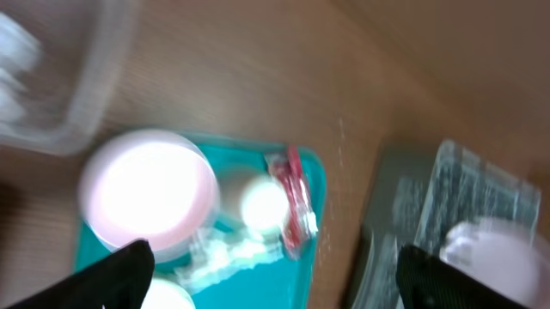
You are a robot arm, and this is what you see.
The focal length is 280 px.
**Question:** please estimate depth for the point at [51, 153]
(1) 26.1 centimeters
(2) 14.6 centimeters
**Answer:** 1

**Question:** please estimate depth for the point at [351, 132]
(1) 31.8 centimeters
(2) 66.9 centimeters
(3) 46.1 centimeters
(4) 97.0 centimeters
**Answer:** 3

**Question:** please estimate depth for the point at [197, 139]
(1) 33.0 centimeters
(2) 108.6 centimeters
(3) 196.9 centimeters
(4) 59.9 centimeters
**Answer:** 1

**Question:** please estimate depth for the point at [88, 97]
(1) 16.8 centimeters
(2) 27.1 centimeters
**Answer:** 2

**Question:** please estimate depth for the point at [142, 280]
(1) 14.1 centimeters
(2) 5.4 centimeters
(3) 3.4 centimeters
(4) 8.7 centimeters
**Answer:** 4

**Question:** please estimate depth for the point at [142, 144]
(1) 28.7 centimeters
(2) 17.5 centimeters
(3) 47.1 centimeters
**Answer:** 1

